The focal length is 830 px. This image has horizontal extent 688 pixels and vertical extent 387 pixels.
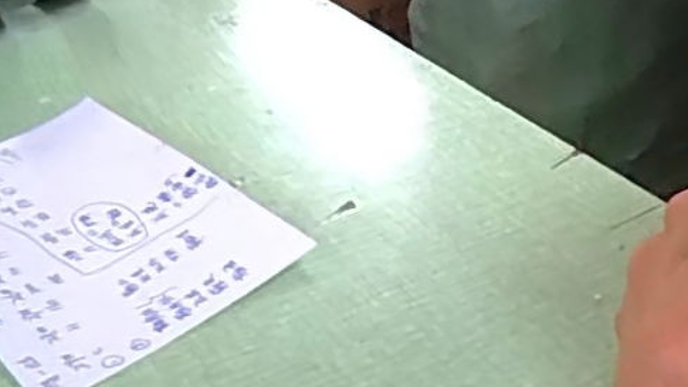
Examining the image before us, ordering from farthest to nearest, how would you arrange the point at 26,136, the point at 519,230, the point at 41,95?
the point at 41,95 > the point at 26,136 > the point at 519,230

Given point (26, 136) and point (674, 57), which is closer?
point (26, 136)

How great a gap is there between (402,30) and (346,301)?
1517 millimetres

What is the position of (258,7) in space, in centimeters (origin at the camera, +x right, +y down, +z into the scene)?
(-4.9, -10.8, 48.3)

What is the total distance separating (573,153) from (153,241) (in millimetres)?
167

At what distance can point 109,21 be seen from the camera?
0.481 m

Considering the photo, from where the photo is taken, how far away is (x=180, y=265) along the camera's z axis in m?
0.279

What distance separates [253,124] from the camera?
369mm

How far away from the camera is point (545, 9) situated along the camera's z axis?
1.230m

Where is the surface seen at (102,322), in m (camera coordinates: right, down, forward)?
(-0.075, 0.040, 0.256)

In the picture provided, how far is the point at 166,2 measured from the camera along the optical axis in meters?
0.505

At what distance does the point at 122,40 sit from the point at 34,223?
177 mm

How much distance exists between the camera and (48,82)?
406 millimetres

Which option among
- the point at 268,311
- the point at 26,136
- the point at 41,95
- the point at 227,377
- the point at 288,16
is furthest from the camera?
the point at 288,16

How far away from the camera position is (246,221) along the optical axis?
0.965 ft

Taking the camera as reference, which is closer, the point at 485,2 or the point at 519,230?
the point at 519,230

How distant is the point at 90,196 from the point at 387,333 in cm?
13.2

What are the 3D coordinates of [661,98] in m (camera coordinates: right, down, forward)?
(0.480, -0.143, 1.285)

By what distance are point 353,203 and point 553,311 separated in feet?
0.287

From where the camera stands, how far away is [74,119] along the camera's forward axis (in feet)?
1.186

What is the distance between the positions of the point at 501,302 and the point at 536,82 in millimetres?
1058

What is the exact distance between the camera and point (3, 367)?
24.1cm

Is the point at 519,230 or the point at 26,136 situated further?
the point at 26,136
